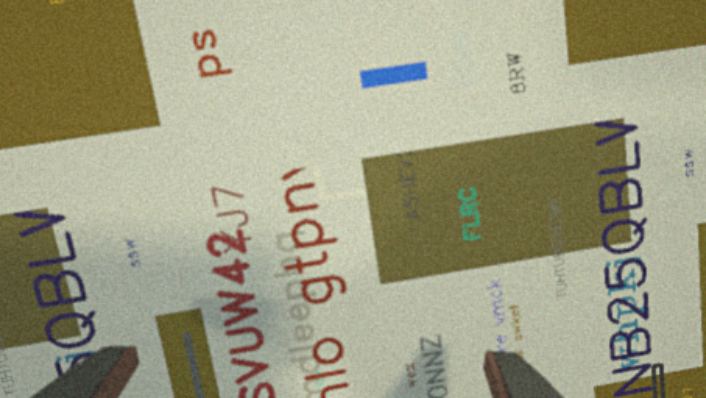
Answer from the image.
> depth of the spot at pixel (116,116)
Report lengths in mm.
105
> What is the distance between the camera and the spot at pixel (293,108)? Report lengths in mm.
106
> distance camera the spot at pixel (206,167)
Report lengths in mm.
107
> Give me the range from the camera to the spot at pixel (268,376). Report lengths in mm.
115
> Need depth of the spot at pixel (247,42) from the camera. Report lengths in mm.
104
> What distance separates the spot at pixel (527,319) from the camera? Report lengths in mm.
116
